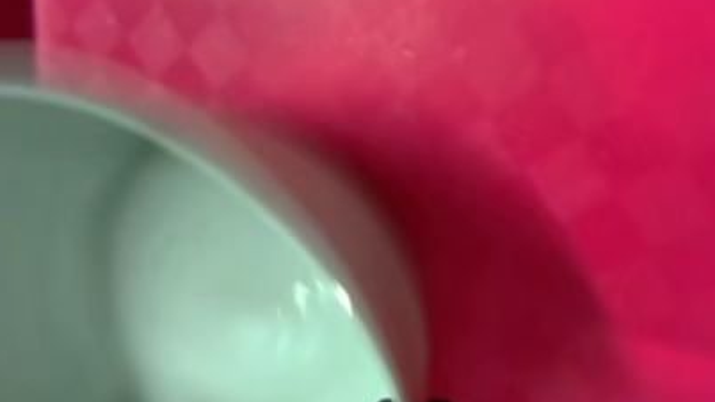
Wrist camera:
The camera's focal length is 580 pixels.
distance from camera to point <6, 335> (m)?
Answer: 0.134 metres.
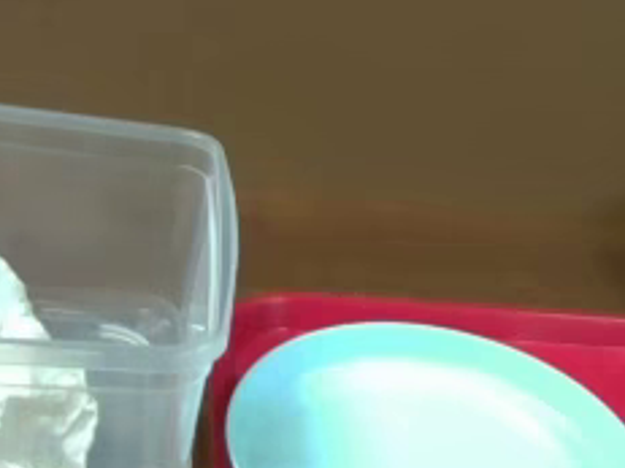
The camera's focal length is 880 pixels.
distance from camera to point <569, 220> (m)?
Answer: 0.670 metres.
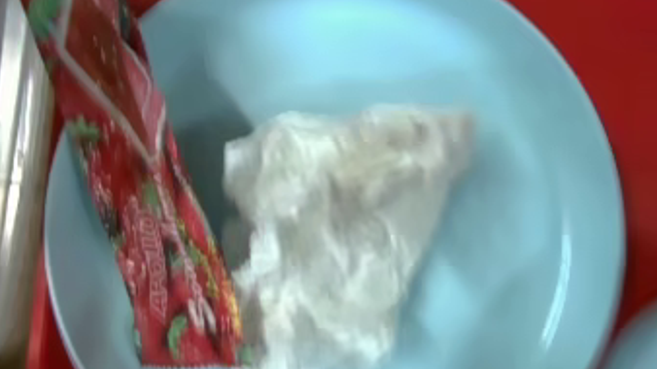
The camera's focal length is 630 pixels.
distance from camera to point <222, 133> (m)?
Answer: 0.226 metres.
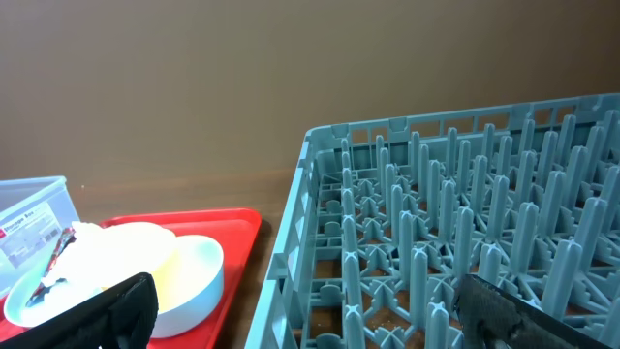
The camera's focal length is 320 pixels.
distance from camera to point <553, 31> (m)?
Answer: 0.485 metres.
